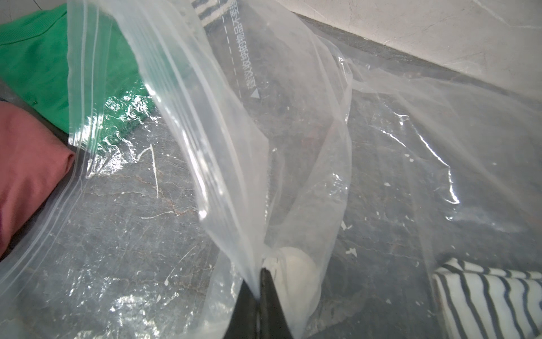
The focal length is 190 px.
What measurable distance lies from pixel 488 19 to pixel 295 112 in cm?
32.4

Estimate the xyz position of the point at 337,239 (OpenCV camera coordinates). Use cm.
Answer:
(7.7, 6.7, 19.4)

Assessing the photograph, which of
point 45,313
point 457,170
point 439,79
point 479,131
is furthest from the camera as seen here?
point 439,79

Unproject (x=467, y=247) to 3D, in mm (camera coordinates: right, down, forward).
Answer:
(213, 76, 197)

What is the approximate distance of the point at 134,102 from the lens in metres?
0.25

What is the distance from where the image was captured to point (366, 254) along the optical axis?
0.19 metres

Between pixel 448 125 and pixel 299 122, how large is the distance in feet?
0.70

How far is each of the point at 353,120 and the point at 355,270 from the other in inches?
6.99

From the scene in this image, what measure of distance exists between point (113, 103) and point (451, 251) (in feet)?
1.38

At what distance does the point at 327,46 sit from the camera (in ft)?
1.09

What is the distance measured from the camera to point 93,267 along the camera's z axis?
0.568 ft

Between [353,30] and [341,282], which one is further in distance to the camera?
[353,30]

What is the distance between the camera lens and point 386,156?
0.24 meters

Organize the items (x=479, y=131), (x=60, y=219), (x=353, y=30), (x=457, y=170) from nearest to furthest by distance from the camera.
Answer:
(x=60, y=219) → (x=457, y=170) → (x=479, y=131) → (x=353, y=30)

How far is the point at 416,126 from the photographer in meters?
0.27

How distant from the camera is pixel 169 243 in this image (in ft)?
0.60

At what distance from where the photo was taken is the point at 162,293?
167 millimetres

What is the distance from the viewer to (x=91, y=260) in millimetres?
176

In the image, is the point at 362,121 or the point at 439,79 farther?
the point at 439,79

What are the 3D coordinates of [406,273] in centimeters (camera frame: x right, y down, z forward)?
(14.0, 9.4, 18.4)

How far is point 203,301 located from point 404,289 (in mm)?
185

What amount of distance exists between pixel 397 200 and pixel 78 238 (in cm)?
33.4

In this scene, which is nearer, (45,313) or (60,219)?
(45,313)
